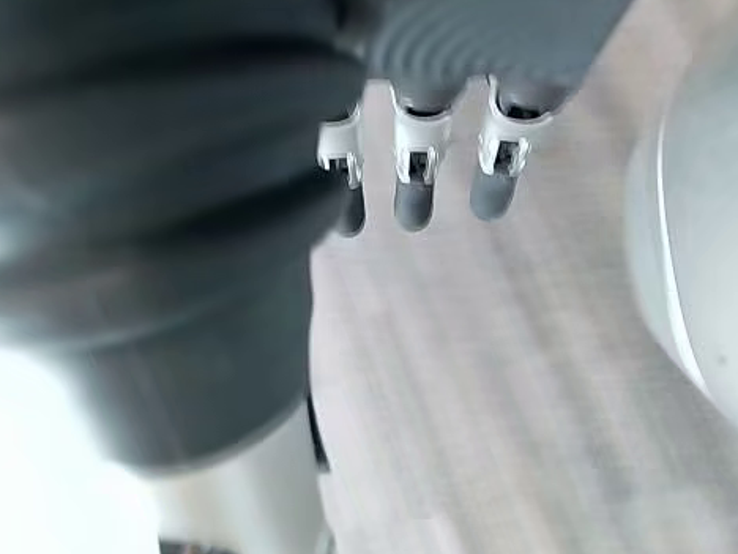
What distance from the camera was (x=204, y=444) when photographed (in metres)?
0.061

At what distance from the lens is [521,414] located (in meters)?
0.618

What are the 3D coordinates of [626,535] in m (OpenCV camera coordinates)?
(0.299, 0.300, 0.554)

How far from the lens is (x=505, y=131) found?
6.03 inches

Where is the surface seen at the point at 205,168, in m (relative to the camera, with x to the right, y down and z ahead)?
(-0.017, -0.011, 0.050)

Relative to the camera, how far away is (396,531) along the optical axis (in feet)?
2.376

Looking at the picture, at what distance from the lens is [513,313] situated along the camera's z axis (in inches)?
24.36

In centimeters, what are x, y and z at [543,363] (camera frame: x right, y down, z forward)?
(22.1, 11.0, 60.0)

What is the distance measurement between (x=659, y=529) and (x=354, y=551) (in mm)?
446

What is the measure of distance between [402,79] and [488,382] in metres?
0.594

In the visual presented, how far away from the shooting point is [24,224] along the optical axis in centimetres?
4.7

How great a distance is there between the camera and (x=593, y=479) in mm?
572

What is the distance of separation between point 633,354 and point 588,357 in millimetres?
48

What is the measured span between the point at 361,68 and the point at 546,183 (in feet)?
1.899

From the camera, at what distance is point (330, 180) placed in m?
0.068

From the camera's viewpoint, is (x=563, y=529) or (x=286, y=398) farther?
(x=563, y=529)

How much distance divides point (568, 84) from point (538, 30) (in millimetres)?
39

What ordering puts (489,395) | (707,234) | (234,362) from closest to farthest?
(234,362), (707,234), (489,395)

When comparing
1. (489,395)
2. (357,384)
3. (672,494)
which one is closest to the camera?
(672,494)

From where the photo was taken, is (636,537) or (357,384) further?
(357,384)

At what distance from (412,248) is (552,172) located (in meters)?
0.218

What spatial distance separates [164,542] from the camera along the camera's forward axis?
0.069 meters
